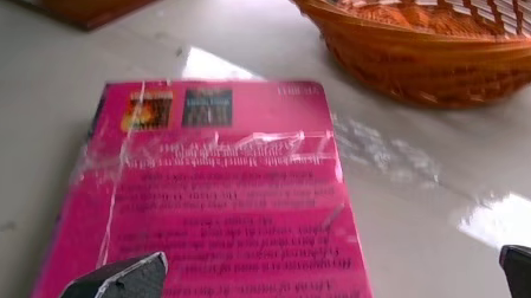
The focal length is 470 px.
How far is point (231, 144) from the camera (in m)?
0.24
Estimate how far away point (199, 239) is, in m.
0.20
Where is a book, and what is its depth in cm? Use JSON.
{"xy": [215, 174], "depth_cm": 22.8}
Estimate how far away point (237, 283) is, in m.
0.18
